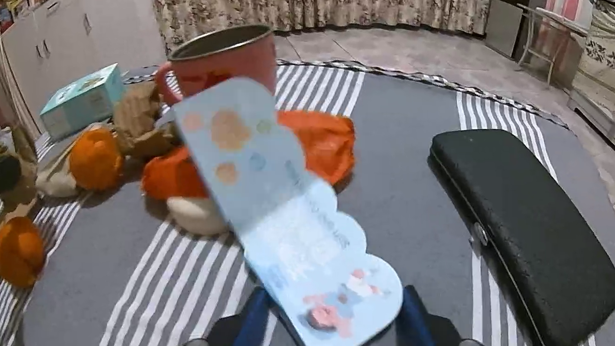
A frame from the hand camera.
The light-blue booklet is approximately 5.4 cm in width.
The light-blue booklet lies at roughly 13.7 cm from the camera.
